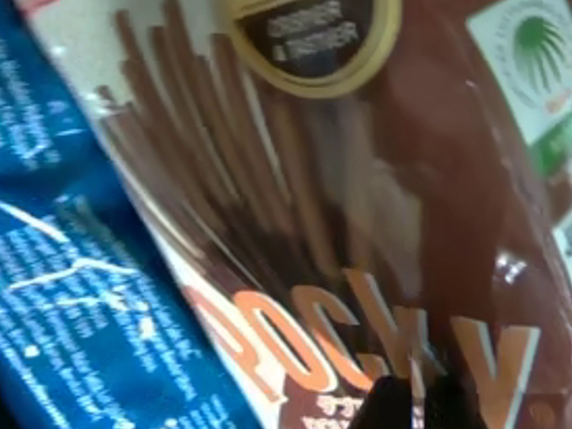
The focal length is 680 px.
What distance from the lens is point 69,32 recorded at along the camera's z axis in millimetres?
98

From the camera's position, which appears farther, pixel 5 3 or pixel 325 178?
pixel 5 3

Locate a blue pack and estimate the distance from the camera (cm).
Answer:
(17, 253), 12.1 cm

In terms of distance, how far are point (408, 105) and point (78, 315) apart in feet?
0.246

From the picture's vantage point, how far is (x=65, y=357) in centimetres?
12.8

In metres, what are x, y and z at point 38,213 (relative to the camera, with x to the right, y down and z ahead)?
(-0.039, 0.000, 0.118)

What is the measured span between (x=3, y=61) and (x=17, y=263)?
1.31 inches

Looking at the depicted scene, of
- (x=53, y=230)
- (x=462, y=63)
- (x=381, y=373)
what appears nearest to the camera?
(x=462, y=63)

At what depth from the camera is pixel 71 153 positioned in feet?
0.375

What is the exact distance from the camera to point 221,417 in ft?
0.437

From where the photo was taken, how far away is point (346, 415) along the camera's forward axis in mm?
109

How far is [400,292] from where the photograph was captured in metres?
0.087

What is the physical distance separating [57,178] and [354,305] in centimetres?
5.4

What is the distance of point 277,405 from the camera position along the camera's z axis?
0.397ft

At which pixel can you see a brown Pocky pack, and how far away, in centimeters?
[350, 169], 8.3 centimeters

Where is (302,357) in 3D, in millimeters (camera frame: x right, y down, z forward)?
(3, 22, 107)

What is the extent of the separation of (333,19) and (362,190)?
21mm

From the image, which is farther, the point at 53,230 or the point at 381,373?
the point at 53,230

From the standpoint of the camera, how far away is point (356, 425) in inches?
3.06
